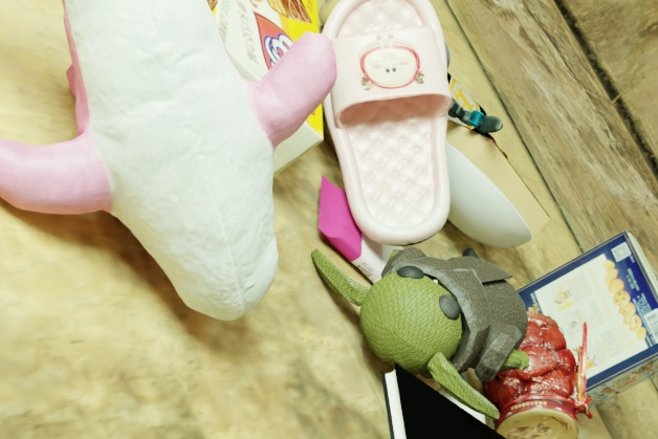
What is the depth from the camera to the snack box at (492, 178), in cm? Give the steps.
Opposite edges: (448, 123), (531, 239)
True span parallel to the image plane: about 15.4 cm
Span in the image = sqrt((531 - 448)^2 + (239 - 123)^2) = 143 px
Focal length: about 960 px
Depth = focal length * true span / span in the image = 960 * 15.4 / 143 = 103.4 cm
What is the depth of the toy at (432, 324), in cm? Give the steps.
Opposite edges: (310, 254), (523, 369)
True span parallel to the image plane: about 17.8 cm
Span in the image = sqrt((523 - 310)^2 + (369 - 254)^2) = 242 px
Depth = focal length * true span / span in the image = 960 * 17.8 / 242 = 70.6 cm
